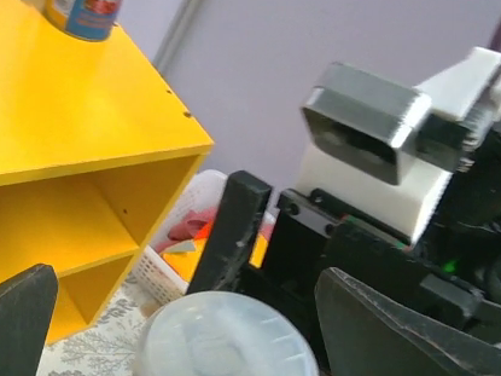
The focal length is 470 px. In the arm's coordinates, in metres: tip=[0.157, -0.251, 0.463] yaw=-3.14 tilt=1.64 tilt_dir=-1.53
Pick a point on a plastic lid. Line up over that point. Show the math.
Plastic lid: at (226, 370)
Going straight down, the gripper lands at: (141, 323)
Offset right in the image ≈ 0.027 m
Offset up in the image ≈ -0.016 m
Image right, in the arm's axes = (cos(yaw), sin(yaw)) = (cos(-3.14), sin(-3.14)) = (-1.000, -0.002)
Image up, in the arm's axes = (-sin(yaw), cos(yaw)) = (0.002, -1.000)
Move = offset right · image right + offset up · image up = 0.027 · (-1.000, -0.002) + (-0.016) · (0.002, -1.000) = (-0.027, 0.016) m
New position = tip + move = (0.157, -0.251) + (-0.027, 0.016) = (0.130, -0.235) m
Length of the move = √((-0.027)² + 0.016²) = 0.031 m
Lined up before moving (within 0.02 m)? 0.031 ≥ 0.02, so no
